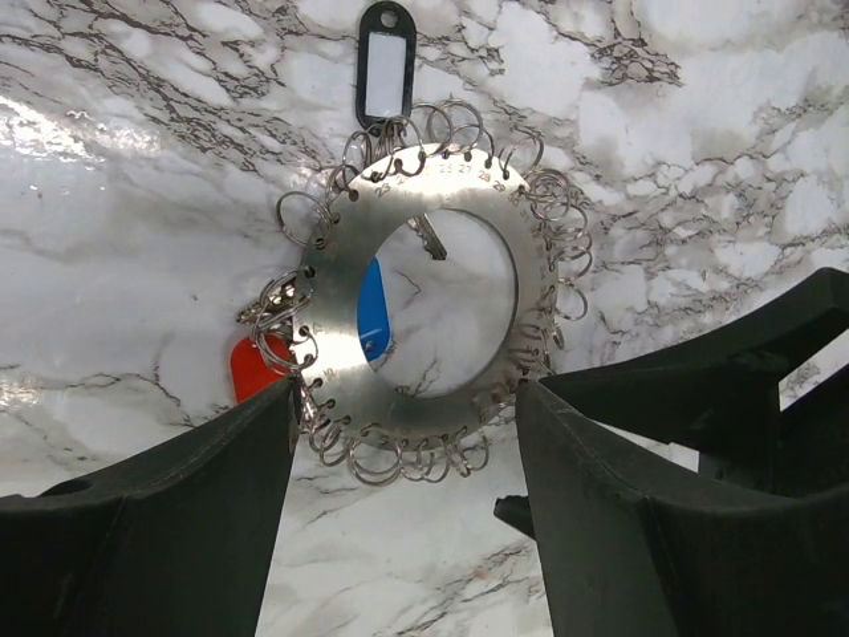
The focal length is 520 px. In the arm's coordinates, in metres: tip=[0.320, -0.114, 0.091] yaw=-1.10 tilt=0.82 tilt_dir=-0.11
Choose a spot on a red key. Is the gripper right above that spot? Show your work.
Red key: at (254, 370)
Going straight down, the gripper lands at: (327, 340)
Gap right in the picture ≈ -0.028 m
Gap up in the picture ≈ -0.009 m
Picture right, in the arm's axes = (cos(yaw), sin(yaw)) = (cos(-1.10), sin(-1.10)) = (0.454, -0.891)
Picture up, in the arm's axes = (-sin(yaw), cos(yaw)) = (0.891, 0.454)
Move = gap right × picture right + gap up × picture up = -0.028 × (0.454, -0.891) + (-0.009) × (0.891, 0.454) = (-0.021, 0.021) m
Target = tip + move = (0.320, -0.114) + (-0.021, 0.021) = (0.299, -0.093) m
Distance to move = √((-0.021)² + 0.021²) = 0.030 m
Lined up (within 0.02 m)? 0.030 ≥ 0.02, so no
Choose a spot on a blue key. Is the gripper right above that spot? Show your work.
Blue key: at (374, 312)
Going straight down, the gripper lands at: (327, 340)
Gap right in the picture ≈ 0.023 m
Gap up in the picture ≈ 0.007 m
Picture right, in the arm's axes = (cos(yaw), sin(yaw)) = (cos(-1.10), sin(-1.10)) = (0.454, -0.891)
Picture up, in the arm's axes = (-sin(yaw), cos(yaw)) = (0.891, 0.454)
Move = gap right × picture right + gap up × picture up = 0.023 × (0.454, -0.891) + 0.007 × (0.891, 0.454) = (0.017, -0.017) m
Target = tip + move = (0.320, -0.114) + (0.017, -0.017) = (0.337, -0.131) m
Distance to move = √(0.017² + (-0.017)²) = 0.024 m
Lined up (within 0.02 m)? 0.024 ≥ 0.02, so no
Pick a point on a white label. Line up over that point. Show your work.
White label: at (386, 68)
Going straight down, the gripper lands at: (327, 340)
Gap right in the picture ≈ 0.029 m
Gap up in the picture ≈ 0.104 m
Picture right, in the arm's axes = (cos(yaw), sin(yaw)) = (cos(-1.10), sin(-1.10)) = (0.454, -0.891)
Picture up, in the arm's axes = (-sin(yaw), cos(yaw)) = (0.891, 0.454)
Move = gap right × picture right + gap up × picture up = 0.029 × (0.454, -0.891) + 0.104 × (0.891, 0.454) = (0.106, 0.021) m
Target = tip + move = (0.320, -0.114) + (0.106, 0.021) = (0.426, -0.093) m
Distance to move = √(0.106² + 0.021²) = 0.108 m
Lined up before the move (within 0.02 m)? 0.108 ≥ 0.02, so no
